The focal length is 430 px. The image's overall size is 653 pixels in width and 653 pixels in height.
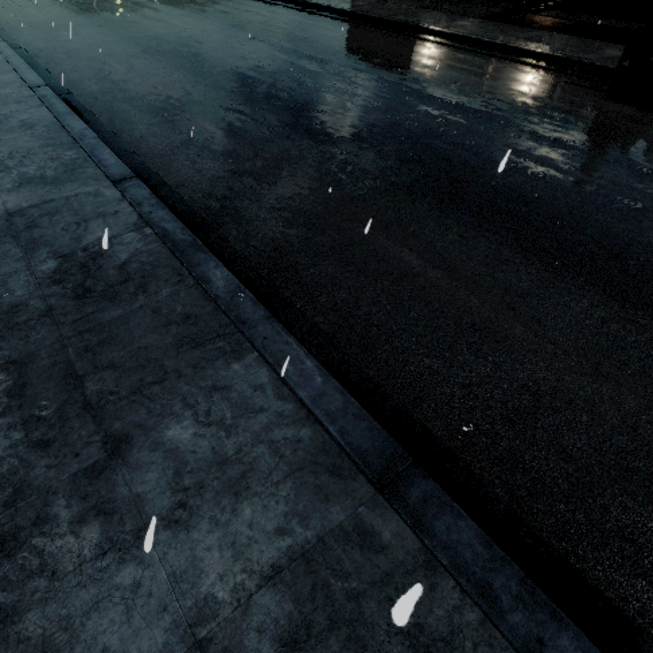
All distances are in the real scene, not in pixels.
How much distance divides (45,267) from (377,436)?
3652mm

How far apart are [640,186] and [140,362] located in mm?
7288

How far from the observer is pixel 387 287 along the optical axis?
15.2 feet

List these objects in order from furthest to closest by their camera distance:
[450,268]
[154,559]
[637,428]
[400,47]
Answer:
[400,47] > [450,268] > [637,428] > [154,559]

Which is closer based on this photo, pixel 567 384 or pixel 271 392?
pixel 271 392

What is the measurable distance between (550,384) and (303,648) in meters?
2.79

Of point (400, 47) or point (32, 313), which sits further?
point (400, 47)

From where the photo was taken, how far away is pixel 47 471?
278cm

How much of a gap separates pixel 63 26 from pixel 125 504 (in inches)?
691

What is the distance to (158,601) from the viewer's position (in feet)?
7.76

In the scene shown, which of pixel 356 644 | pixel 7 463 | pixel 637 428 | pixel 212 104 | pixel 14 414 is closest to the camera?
pixel 356 644

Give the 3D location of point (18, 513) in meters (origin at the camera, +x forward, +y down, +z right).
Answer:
(2.60, 1.12, -1.86)

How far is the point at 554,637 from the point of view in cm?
239

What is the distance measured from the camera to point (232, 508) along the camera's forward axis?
2.71 m

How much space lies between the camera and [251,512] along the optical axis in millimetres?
2706

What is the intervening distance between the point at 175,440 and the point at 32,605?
108 centimetres

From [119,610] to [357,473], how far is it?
150cm

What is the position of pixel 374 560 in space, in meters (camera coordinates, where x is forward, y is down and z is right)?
(2.58, 1.30, 0.26)

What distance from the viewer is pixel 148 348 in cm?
353

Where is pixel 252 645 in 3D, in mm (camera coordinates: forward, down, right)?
(2278, 1567, -377)

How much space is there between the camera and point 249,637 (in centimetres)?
230

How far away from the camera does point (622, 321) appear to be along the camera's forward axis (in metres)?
4.46
